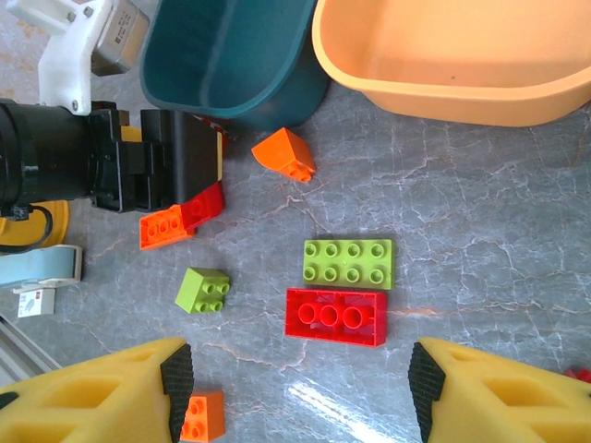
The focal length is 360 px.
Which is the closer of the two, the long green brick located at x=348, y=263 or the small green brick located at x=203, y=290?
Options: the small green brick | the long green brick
the long green brick
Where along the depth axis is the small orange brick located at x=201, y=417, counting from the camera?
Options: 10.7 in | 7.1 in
10.7 in
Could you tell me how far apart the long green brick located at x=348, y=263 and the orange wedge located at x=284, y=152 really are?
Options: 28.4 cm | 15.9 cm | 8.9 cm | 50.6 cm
8.9 cm
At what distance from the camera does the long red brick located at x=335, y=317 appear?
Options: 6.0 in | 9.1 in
9.1 in
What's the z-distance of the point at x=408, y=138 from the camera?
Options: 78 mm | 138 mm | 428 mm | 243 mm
243 mm
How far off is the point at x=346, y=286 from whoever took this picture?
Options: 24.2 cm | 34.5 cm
24.2 cm
